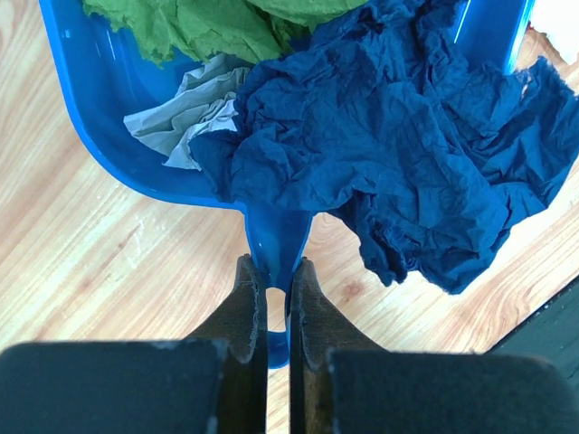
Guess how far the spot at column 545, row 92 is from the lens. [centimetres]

Approx. 9.5 centimeters

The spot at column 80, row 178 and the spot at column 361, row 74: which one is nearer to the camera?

The spot at column 361, row 74

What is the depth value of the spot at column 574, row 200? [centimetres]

Approx. 27.0 centimeters

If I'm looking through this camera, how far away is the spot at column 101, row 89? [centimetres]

Approx. 11.1 centimeters

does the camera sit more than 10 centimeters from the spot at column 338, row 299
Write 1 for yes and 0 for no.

1

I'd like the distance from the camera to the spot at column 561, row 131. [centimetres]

Approx. 9.5 centimeters

